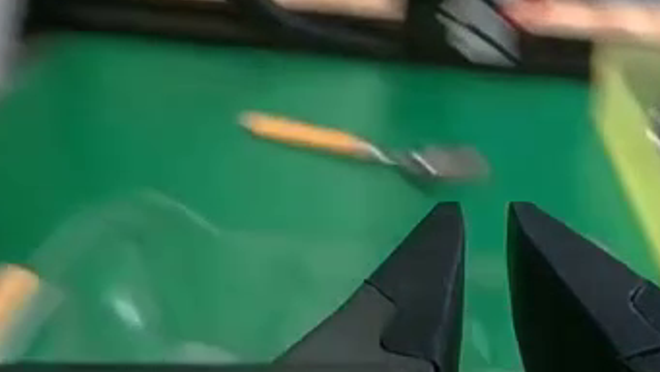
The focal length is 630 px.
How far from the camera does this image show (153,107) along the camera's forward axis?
1.814ft

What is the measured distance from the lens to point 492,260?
40.9 cm

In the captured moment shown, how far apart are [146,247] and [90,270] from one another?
3.4cm

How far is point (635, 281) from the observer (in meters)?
0.073

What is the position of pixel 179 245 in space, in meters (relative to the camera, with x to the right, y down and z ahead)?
(-0.095, 0.037, 0.435)

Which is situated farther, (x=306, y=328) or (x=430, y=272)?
(x=306, y=328)

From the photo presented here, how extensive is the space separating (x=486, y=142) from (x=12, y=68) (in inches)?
16.80

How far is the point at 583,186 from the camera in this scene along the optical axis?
45.6 centimetres

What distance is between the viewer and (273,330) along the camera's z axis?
0.380m

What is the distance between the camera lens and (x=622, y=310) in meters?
0.066

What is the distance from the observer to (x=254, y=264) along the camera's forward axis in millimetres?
418

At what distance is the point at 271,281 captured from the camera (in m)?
0.408

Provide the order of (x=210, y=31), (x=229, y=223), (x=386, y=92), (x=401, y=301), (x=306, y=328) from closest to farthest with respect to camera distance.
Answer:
1. (x=401, y=301)
2. (x=306, y=328)
3. (x=229, y=223)
4. (x=386, y=92)
5. (x=210, y=31)

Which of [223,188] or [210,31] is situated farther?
[210,31]

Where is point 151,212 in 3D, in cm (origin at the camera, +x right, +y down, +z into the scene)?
(-11.9, 1.6, 45.9)

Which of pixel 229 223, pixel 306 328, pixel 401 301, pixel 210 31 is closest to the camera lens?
pixel 401 301

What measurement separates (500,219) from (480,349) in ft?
0.353

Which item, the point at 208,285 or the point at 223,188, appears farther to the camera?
the point at 223,188

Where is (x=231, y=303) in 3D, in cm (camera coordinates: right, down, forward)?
(-5.6, 6.8, 39.7)

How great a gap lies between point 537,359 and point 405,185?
0.382 m

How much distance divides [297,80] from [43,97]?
0.210 metres

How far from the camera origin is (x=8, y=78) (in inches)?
23.36

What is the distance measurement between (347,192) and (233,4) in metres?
0.234
